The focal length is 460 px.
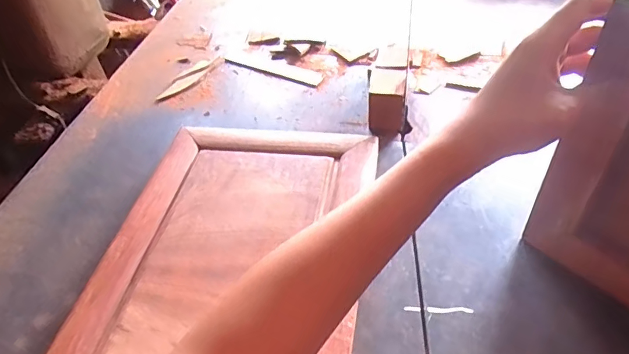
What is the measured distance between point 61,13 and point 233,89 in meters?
0.36

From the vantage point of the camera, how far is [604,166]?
34.2cm

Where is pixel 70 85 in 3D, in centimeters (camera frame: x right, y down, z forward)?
(-42.3, -15.9, 79.6)

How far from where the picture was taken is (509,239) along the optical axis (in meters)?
0.45

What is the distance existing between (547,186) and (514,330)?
12.5 cm

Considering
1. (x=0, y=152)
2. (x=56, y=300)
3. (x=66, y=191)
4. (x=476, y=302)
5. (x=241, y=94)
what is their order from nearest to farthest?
(x=476, y=302) → (x=56, y=300) → (x=66, y=191) → (x=241, y=94) → (x=0, y=152)

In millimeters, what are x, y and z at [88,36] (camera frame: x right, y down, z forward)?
(-410, -255, 832)

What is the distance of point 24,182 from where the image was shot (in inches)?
21.90

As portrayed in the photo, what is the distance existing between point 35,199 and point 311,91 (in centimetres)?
37.3

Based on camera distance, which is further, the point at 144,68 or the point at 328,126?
the point at 144,68

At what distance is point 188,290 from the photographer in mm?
397

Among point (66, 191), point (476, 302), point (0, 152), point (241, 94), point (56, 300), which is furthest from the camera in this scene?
point (0, 152)

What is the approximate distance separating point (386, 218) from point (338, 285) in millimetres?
55

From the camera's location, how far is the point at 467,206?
0.48m

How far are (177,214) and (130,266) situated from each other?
6.6cm

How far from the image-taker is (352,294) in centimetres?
31.5

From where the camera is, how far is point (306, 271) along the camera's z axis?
290 millimetres

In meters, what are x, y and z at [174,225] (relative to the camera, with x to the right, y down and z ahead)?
(-0.137, 0.048, 0.448)

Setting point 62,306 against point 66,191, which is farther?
point 66,191

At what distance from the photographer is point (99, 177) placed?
55.3 centimetres

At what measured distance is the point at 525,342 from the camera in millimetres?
372

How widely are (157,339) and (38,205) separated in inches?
10.49

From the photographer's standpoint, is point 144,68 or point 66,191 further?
point 144,68
